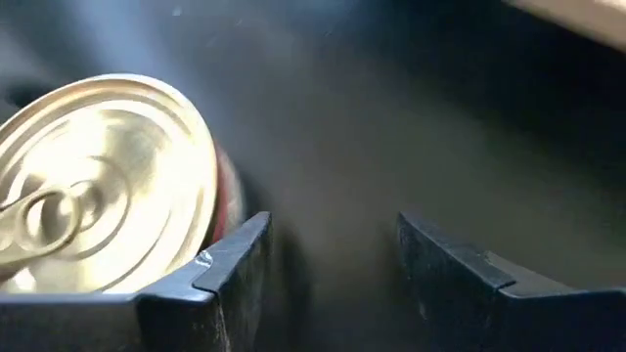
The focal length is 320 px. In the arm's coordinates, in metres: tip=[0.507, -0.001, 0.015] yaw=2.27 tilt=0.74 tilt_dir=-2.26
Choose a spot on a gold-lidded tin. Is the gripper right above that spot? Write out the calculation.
Gold-lidded tin: pixel (110, 140)
Where the gripper would land: (345, 239)
Offset right in the picture ≈ -0.077 m
Offset up in the picture ≈ 0.028 m
Picture right, in the arm's axes = (cos(yaw), sin(yaw)) = (cos(2.27), sin(2.27)) = (-0.644, 0.765)
Picture up, in the arm's axes = (-sin(yaw), cos(yaw)) = (-0.765, -0.644)
Move = offset right × picture right + offset up × picture up = -0.077 × (-0.644, 0.765) + 0.028 × (-0.765, -0.644) = (0.028, -0.077) m
Target = tip + move = (0.507, -0.001) + (0.028, -0.077) = (0.535, -0.078) m
Distance to move = √(0.028² + (-0.077)²) = 0.082 m
Lined up (within 0.02 m)? 0.082 ≥ 0.02, so no
